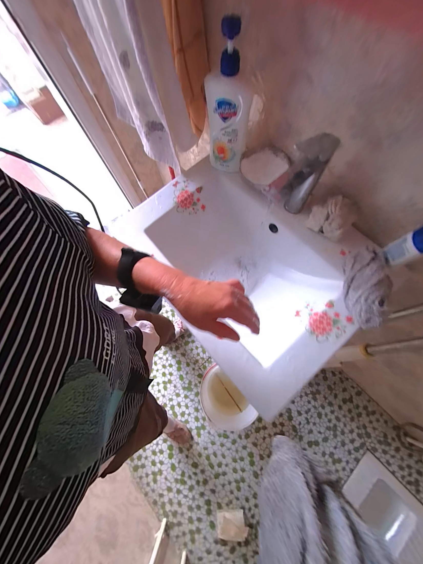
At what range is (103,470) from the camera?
16.87 inches

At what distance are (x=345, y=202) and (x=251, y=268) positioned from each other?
0.927ft

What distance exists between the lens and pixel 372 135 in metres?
0.352

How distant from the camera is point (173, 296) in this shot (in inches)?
9.80

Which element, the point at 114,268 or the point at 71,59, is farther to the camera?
the point at 71,59

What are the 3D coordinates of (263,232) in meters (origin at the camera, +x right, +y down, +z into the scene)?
(0.149, -0.144, 0.555)

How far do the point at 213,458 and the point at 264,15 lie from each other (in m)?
1.556

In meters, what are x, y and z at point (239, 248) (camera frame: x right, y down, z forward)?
(0.086, -0.109, 0.612)

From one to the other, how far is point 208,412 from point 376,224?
959 millimetres

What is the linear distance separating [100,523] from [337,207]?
130.9 cm

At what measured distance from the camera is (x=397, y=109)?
0.308m

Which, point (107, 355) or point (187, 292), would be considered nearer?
point (107, 355)

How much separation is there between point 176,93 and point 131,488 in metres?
1.584

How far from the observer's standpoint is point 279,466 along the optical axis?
0.624 ft

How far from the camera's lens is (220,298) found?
0.249m

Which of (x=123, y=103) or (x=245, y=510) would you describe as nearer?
(x=123, y=103)

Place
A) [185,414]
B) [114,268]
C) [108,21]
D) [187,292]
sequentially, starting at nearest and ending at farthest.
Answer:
1. [187,292]
2. [114,268]
3. [108,21]
4. [185,414]

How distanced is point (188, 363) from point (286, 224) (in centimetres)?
98.5

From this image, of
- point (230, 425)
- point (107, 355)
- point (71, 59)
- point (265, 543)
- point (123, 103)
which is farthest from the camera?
point (230, 425)

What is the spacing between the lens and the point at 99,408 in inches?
7.18

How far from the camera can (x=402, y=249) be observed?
0.374 meters

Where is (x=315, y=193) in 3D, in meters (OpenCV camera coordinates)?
(0.266, -0.228, 0.495)

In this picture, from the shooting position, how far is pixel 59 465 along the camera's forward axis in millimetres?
144
